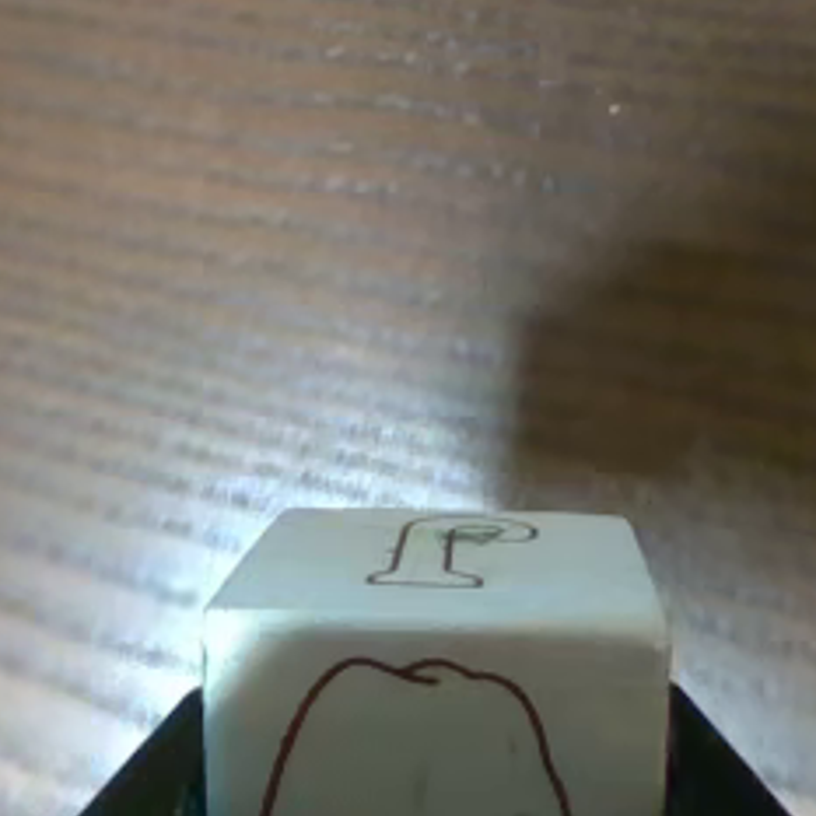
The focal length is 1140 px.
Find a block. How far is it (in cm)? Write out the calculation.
Position in the image: (432, 642)
Edge pixels: (208, 758), (663, 758)
Size in the image = 663 − 208 = 455 px
Physical size ≈ 3.0 cm
Distance from the camera = focal length × physical size ÷ size in the image = 1140 × 3.0 ÷ 455 = 7.5 cm
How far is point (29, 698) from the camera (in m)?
0.155
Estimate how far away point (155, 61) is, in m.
0.144
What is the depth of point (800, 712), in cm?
13.1
